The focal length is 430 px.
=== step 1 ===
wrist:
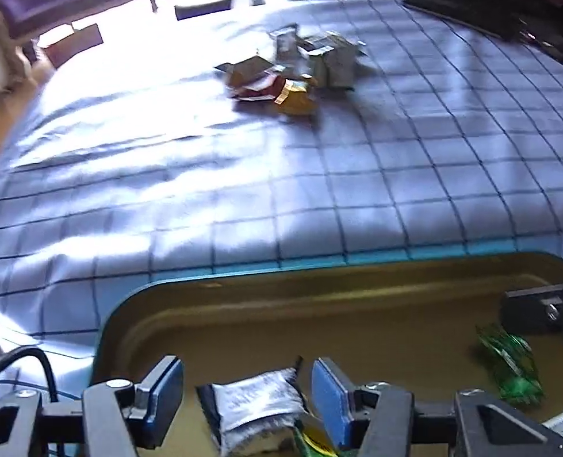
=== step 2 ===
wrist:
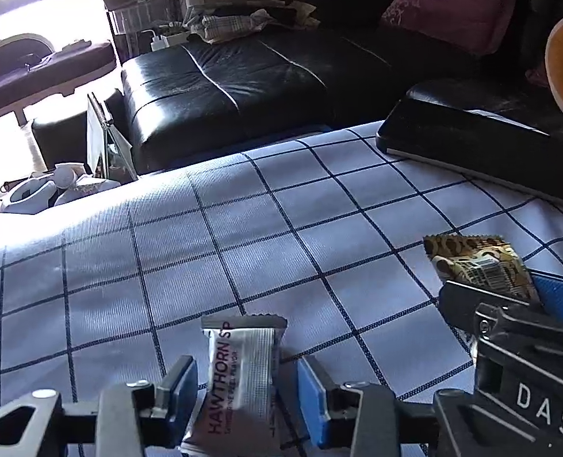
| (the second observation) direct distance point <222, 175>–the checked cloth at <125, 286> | 9.9 centimetres |
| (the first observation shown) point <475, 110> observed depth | 35.7 centimetres |
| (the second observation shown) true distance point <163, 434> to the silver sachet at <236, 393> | 5.2 centimetres |
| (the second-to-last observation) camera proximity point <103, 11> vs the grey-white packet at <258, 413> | The grey-white packet at <258, 413> |
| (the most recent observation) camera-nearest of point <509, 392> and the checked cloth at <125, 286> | Point <509, 392> |
